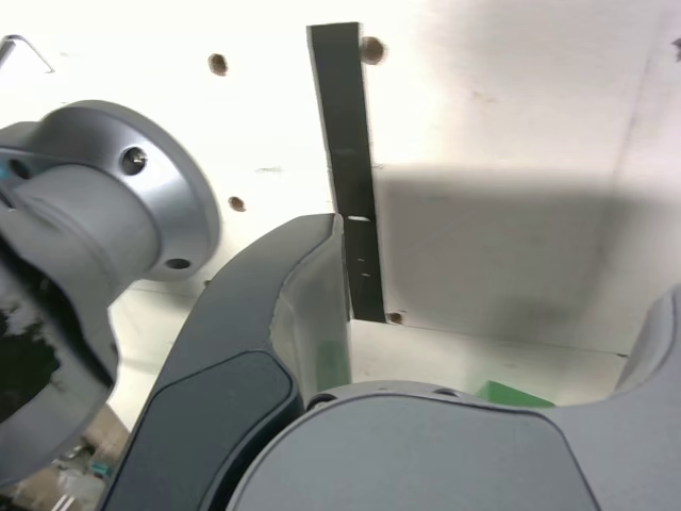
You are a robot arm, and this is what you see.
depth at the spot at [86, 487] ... 312.5 cm.
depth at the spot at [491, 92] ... 14.5 cm.
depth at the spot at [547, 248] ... 17.6 cm.
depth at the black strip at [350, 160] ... 17.8 cm.
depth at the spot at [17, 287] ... 14.4 cm.
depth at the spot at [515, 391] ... 23.7 cm.
